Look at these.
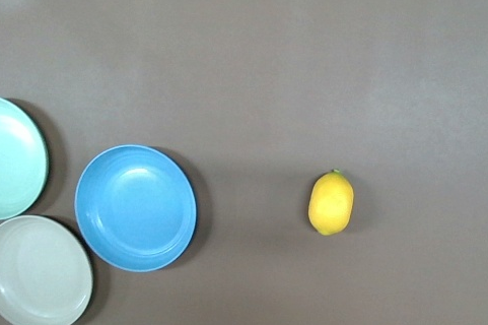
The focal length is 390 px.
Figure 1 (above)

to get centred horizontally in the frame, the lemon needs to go left.
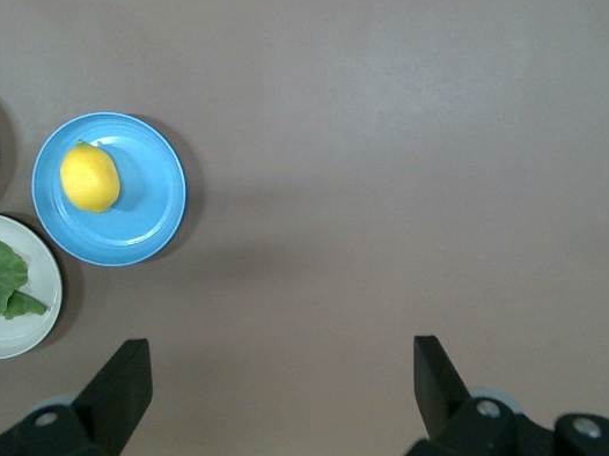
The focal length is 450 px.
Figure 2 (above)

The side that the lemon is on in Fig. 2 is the left.
